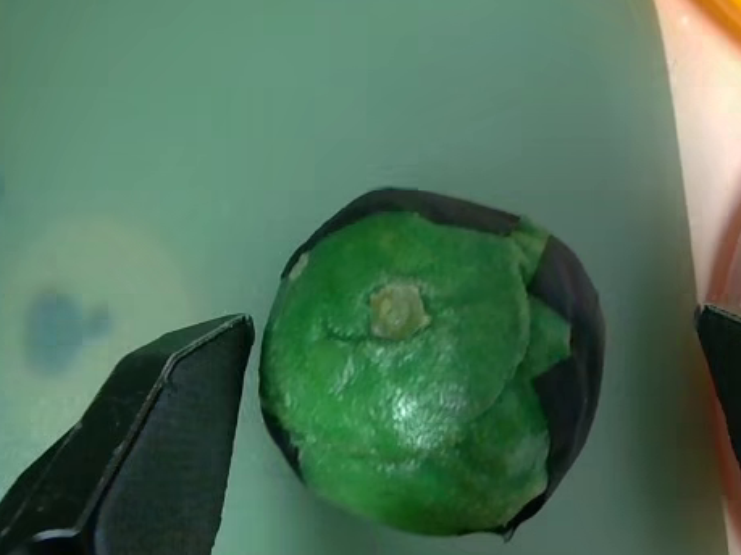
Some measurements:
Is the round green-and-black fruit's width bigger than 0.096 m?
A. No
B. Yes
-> A. No
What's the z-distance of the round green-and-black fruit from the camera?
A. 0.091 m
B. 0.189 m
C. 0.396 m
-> A. 0.091 m
